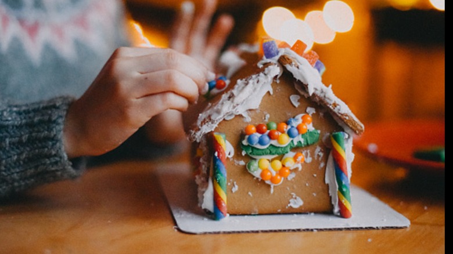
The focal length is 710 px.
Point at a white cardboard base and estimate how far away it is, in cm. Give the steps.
Position in the image: (273, 222)
Edge pixels: (168, 203), (409, 222)
Span in pixels = sqrt((409 - 168)^2 + (222 - 203)^2) = 242 px
Physical span: about 19.6 cm
Depth = focal length * physical span / span in pixels = 710 * 19.6 / 242 = 57.5 cm
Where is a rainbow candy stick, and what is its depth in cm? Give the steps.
Position in the image: (219, 176)
Edge pixels: (217, 132), (219, 219)
Span in pixels = sqrt((219 - 217)^2 + (219 - 132)^2) = 87 px
Physical span: about 7.0 cm
Depth = focal length * physical span / span in pixels = 710 * 7.0 / 87 = 57.1 cm
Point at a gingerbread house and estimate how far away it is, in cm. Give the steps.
Position in the image: (271, 136)
Edge pixels: (240, 46), (301, 213)
Span in pixels = sqrt((301 - 240)^2 + (213 - 46)^2) = 178 px
Physical span: about 14.6 cm
Depth = focal length * physical span / span in pixels = 710 * 14.6 / 178 = 58.2 cm
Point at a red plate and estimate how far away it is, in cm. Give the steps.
Position in the image: (403, 142)
Edge pixels: (355, 141), (444, 143)
Span in pixels = sqrt((444 - 355)^2 + (143 - 141)^2) = 89 px
Physical span: about 10.2 cm
Depth = focal length * physical span / span in pixels = 710 * 10.2 / 89 = 81.4 cm
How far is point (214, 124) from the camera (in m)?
0.572
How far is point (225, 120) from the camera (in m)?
0.577
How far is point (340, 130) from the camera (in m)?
0.586
